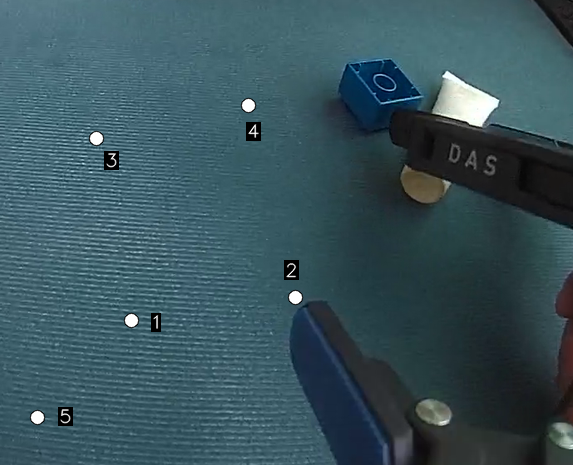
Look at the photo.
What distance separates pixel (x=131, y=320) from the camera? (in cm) Approximately 17.1 centimetres.
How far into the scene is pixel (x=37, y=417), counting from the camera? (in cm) Approximately 14.1 centimetres.
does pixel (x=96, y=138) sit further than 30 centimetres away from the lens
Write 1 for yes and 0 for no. 0
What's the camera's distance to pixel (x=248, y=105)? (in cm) Approximately 25.2 centimetres.
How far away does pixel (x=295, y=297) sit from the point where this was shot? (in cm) Approximately 19.3 centimetres.
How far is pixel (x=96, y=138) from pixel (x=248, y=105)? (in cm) Approximately 7.9 centimetres.
